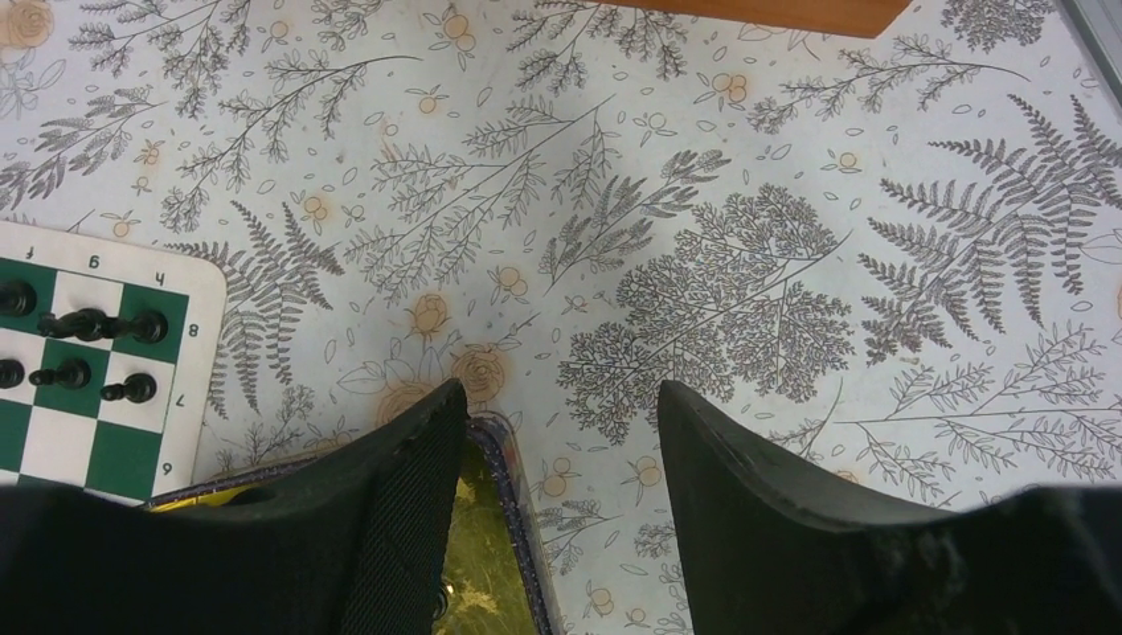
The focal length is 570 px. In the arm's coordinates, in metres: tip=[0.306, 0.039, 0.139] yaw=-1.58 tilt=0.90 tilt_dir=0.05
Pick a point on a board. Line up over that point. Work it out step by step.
Board: pixel (103, 446)
Going straight down, the gripper lands at: (586, 366)
Gap right in the picture ≈ -0.257 m
Gap up in the picture ≈ -0.043 m
Picture right, in the arm's axes = (cos(yaw), sin(yaw)) = (cos(-1.58), sin(-1.58)) = (-0.009, -1.000)
Picture up, in the arm's axes = (-sin(yaw), cos(yaw)) = (1.000, -0.009)
Move = gap right · picture right + gap up · picture up = -0.257 · (-0.009, -1.000) + (-0.043) · (1.000, -0.009) = (-0.041, 0.257) m
New position = tip + move = (0.306, 0.039) + (-0.041, 0.257) = (0.265, 0.296) m
Length of the move = √((-0.041)² + 0.257²) = 0.260 m
Lined up already (within 0.02 m)? 0.260 ≥ 0.02, so no
